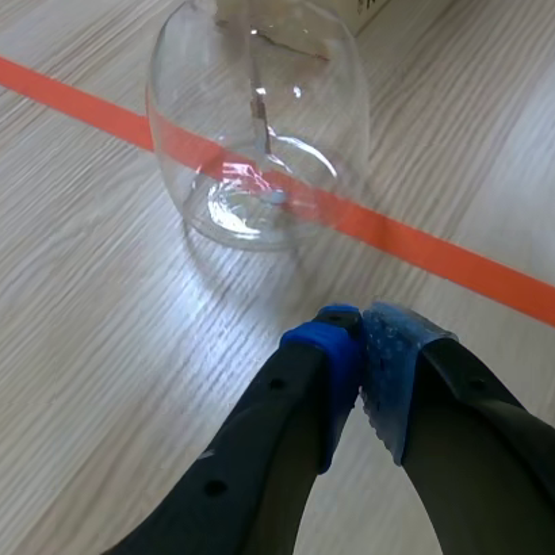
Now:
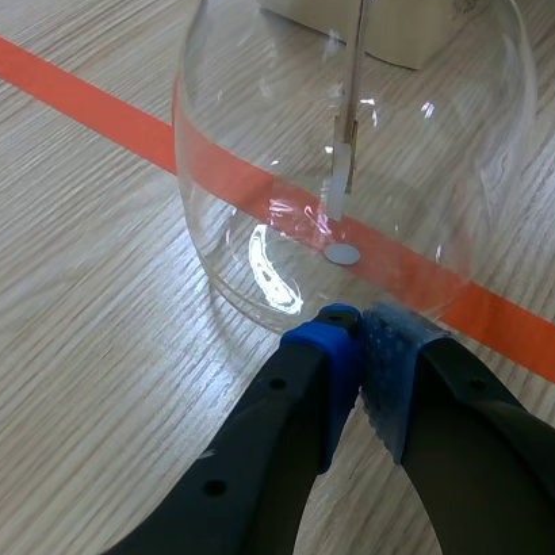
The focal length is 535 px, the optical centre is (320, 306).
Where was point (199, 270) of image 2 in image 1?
[177, 213]
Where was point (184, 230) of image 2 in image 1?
[164, 188]
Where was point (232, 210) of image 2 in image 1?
[196, 173]
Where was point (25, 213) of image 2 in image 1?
[52, 187]
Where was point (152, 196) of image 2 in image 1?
[140, 169]
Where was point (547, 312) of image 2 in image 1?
[416, 222]
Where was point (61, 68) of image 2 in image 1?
[65, 82]
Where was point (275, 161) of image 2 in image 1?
[223, 137]
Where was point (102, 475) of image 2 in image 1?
[122, 341]
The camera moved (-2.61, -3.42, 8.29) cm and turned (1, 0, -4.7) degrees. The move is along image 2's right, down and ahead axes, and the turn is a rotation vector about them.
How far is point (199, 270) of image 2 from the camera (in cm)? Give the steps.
In image 1: (177, 213)
Lens distortion: small
With the camera's turn undone = (177, 213) rotated by (-1, 0, 4.7) degrees = (185, 211)
Disparity in y = 211 - 270 = -59 px
Pixels from centre = 211 - 306 = -95 px
Depth = (focal length * move down - pixels from centre * move ahead) / disparity = (535 * (-3.42) - (-95) * 8.29) / (-59) = (-1829.7 - (-787.55)) / (-59) = -1042.15 / (-59) = 17.7 cm
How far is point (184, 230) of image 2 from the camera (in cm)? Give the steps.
In image 1: (164, 188)
Lens distortion: small
With the camera's turn undone = (164, 188) rotated by (-1, 0, 4.7) degrees = (174, 185)
Disparity in y = 185 - 230 = -45 px
Pixels from centre = 185 - 306 = -121 px
Depth = (focal length * move down - pixels from centre * move ahead) / disparity = (535 * (-3.42) - (-121) * 8.29) / (-45) = (-1829.7 - (-1003.09)) / (-45) = -826.61 / (-45) = 18.4 cm
